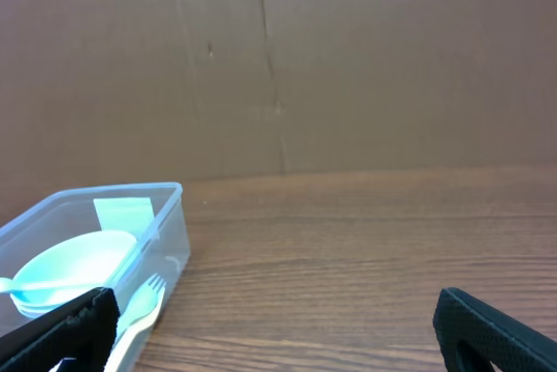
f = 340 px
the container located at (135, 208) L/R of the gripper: Left
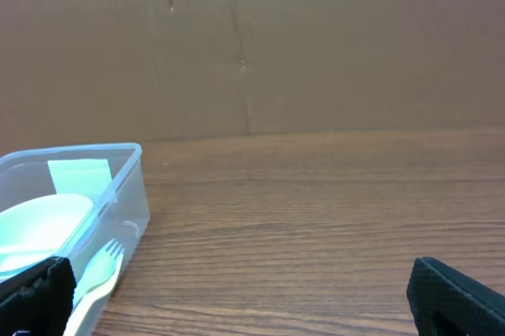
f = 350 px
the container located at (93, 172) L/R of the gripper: Left
